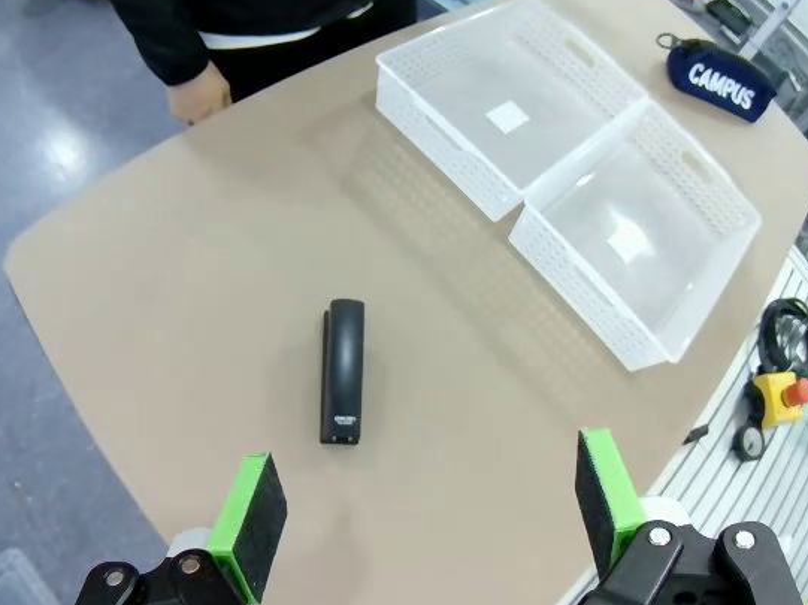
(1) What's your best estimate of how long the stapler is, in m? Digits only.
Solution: 0.117
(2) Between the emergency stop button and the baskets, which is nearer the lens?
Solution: baskets
